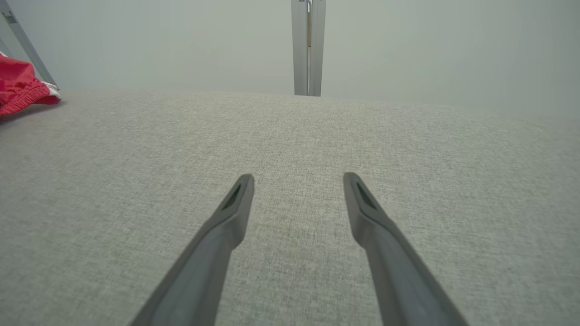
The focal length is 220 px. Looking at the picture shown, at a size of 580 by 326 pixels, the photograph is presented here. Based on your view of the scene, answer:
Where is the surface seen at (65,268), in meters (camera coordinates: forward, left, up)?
(0.122, 0.129, -0.061)

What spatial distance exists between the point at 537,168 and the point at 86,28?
104.9cm

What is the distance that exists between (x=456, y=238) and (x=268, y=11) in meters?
0.584

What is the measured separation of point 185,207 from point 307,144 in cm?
11.3

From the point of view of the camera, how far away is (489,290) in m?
0.107

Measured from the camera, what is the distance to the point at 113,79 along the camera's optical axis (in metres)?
0.753

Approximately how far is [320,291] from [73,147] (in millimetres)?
270

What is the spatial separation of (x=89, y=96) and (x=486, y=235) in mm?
511

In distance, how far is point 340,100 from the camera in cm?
29.7

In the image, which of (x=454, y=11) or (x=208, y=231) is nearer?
(x=208, y=231)

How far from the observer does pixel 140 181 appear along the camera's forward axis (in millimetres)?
174

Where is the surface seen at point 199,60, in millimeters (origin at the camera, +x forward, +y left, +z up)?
(640, 260, 292)

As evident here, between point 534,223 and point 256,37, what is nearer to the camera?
point 534,223

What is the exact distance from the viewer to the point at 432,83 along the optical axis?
0.534 metres

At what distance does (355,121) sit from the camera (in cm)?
24.4

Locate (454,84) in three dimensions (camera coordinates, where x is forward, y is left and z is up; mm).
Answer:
(523, -394, 185)

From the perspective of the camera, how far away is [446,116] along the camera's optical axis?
0.833 ft

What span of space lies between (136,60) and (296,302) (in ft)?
2.782

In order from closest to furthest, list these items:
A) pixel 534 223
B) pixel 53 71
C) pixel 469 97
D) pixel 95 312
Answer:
pixel 95 312, pixel 534 223, pixel 469 97, pixel 53 71

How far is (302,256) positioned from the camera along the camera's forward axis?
12.3cm

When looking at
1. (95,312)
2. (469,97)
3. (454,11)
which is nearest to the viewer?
(95,312)

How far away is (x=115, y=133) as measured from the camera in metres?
0.237

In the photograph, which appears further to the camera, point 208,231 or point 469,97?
point 469,97
